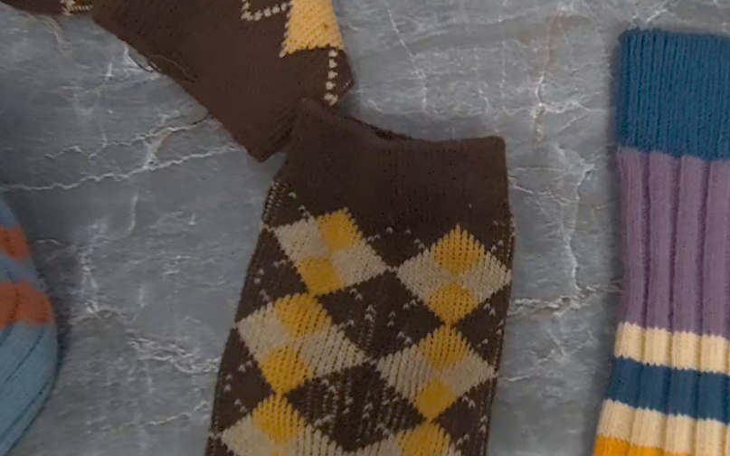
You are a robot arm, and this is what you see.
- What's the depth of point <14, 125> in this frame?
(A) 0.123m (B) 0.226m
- B
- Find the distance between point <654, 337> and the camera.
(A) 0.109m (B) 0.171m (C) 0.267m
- B
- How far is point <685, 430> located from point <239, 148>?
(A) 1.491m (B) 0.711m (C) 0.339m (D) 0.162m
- D
